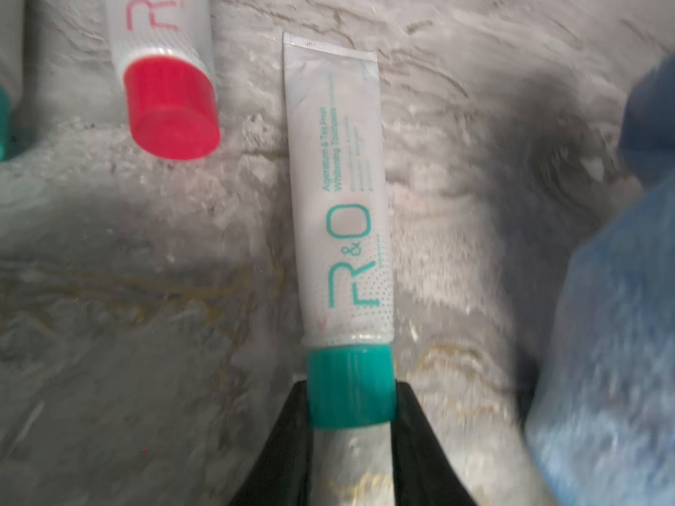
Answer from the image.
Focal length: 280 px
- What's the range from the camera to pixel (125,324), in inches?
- Pixel (125,324) sits about 4.1 inches away.
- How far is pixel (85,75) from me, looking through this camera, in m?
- Roughly 0.116 meters.
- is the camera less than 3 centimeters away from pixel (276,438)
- No.
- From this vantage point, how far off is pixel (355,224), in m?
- Pixel (355,224) sits about 0.097 meters away.
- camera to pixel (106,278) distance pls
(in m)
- Close to 0.105 meters.
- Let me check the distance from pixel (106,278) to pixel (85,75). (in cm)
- Roughly 7.6 centimeters in a straight line.
